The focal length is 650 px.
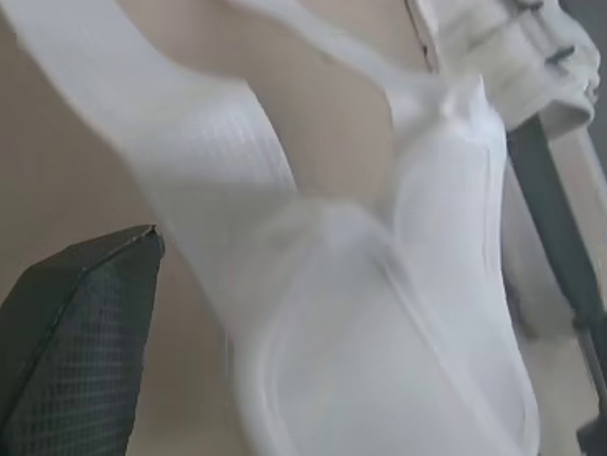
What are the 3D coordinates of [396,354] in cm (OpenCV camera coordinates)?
(1.5, 2.0, 10.5)

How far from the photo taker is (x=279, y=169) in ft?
0.386

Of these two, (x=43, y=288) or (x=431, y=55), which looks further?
(x=431, y=55)

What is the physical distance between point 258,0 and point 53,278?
143 mm

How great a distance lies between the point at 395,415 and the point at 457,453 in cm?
1.3

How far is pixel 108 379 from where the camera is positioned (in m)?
0.080

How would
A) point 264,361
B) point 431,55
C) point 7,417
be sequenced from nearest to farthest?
point 7,417 → point 264,361 → point 431,55

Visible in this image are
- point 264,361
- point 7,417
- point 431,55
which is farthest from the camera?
point 431,55

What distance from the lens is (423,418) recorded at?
10.4 centimetres

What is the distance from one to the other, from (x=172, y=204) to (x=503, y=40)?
25.8cm

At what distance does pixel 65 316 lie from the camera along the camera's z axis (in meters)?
0.069

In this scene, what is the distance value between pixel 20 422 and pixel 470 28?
299 millimetres

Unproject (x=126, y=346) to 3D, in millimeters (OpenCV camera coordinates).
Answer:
(-23, 15, 86)

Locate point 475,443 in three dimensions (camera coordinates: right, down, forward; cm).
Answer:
(2.9, 3.6, 10.8)

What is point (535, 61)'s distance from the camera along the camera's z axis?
1.028ft

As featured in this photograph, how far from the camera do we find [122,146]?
0.339 ft

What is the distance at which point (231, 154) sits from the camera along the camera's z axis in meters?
0.109

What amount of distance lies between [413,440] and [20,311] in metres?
0.061

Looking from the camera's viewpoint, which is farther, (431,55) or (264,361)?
(431,55)

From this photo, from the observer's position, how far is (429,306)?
115 millimetres

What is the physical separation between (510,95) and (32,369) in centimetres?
29.3

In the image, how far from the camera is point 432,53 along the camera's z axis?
319 mm
